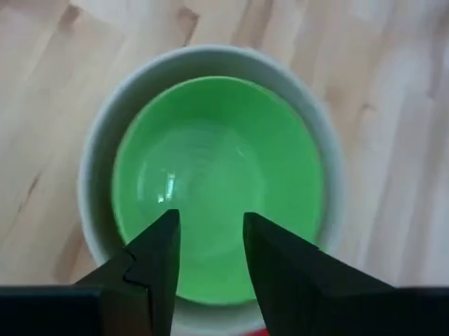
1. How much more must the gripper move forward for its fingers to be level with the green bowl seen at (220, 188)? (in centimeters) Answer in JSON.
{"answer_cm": 9.7}
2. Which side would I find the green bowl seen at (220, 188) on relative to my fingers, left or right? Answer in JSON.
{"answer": "right"}
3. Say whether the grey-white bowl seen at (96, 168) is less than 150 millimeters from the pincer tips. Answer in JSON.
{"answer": true}
